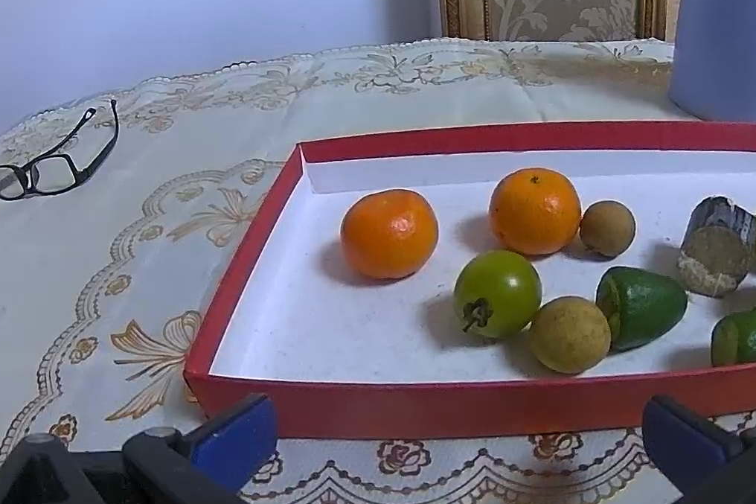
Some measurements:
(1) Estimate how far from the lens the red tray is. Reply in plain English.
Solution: About 21.7 centimeters from the camera.
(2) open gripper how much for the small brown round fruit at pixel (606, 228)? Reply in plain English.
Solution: 2.6 centimeters or so.
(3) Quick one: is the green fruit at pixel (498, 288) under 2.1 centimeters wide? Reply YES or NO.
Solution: NO.
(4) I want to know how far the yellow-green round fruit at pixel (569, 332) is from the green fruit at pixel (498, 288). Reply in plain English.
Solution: ~3.1 centimeters
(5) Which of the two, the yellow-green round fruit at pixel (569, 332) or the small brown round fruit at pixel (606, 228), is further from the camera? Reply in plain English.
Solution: The small brown round fruit, it's more distant.
